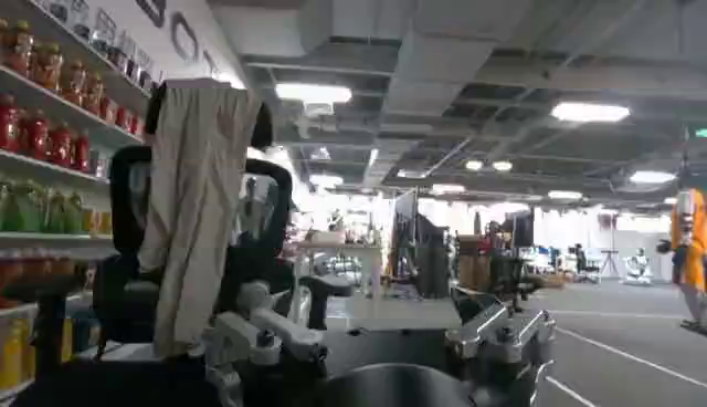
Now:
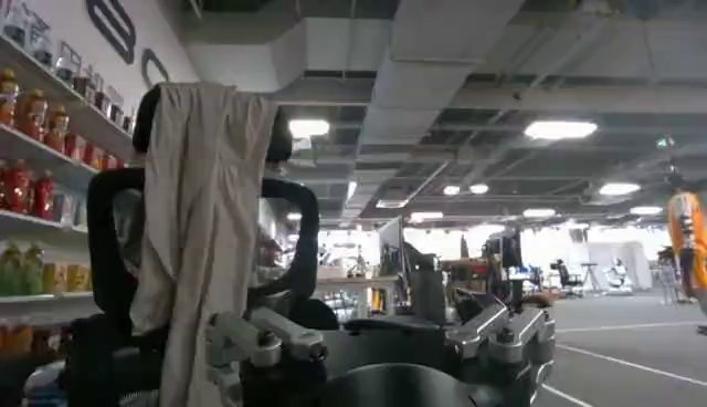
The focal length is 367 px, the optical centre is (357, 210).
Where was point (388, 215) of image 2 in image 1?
[410, 184]
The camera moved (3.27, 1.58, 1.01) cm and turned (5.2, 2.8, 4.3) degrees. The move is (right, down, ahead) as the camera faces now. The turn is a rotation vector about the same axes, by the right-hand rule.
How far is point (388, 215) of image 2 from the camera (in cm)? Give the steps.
Same point in image 1: (410, 184)
Lens distortion: small
With the camera's turn undone = (410, 184) rotated by (-5.2, -2.8, -4.3) degrees = (391, 214)
Disparity in x = 391 - 388 = 3 px, too small to triangulate
Estimated depth ≈ 273.2 cm
